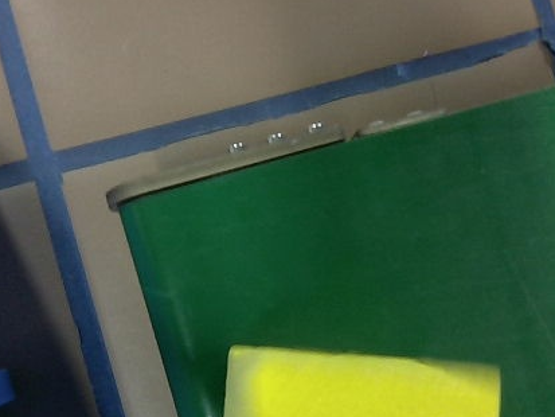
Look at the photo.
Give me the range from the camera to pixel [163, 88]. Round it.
Roughly 0.28 m.

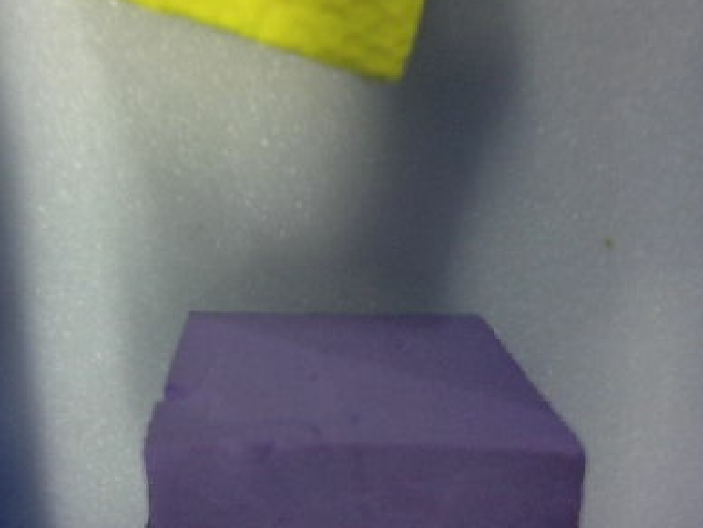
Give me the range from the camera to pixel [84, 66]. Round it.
Roughly 0.17 m.

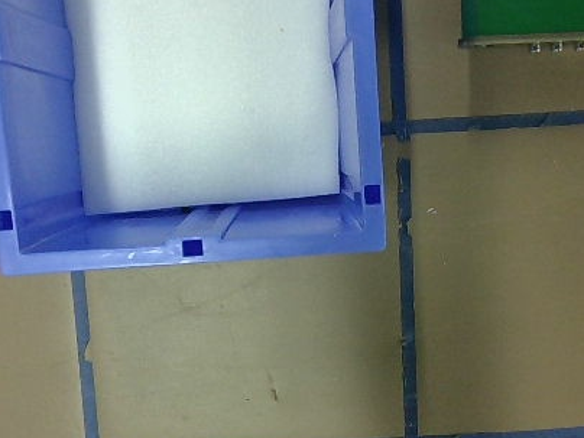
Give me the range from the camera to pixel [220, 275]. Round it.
Roughly 0.49 m.

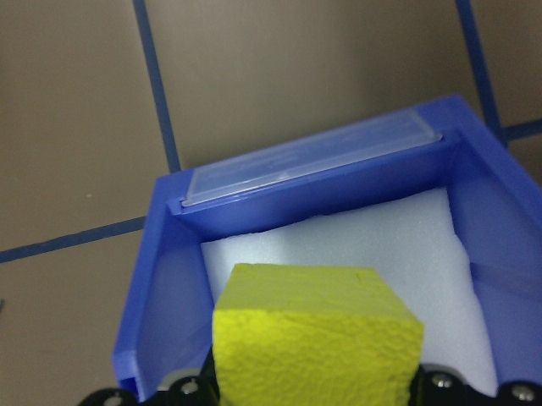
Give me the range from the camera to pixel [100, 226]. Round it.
Roughly 0.32 m.

